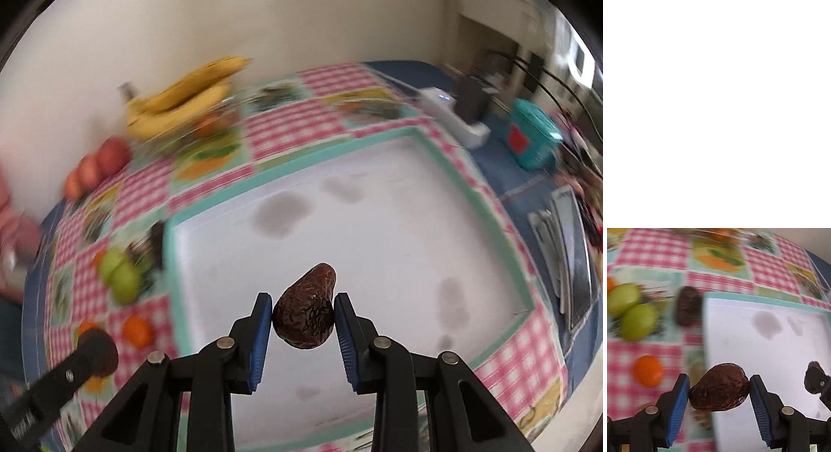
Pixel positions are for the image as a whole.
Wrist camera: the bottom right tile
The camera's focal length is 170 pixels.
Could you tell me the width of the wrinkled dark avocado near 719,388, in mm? 43 mm.
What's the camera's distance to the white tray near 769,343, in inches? 10.2 in.
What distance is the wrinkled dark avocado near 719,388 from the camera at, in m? 0.108 m.
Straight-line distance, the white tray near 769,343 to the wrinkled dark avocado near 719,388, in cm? 17.4 cm.
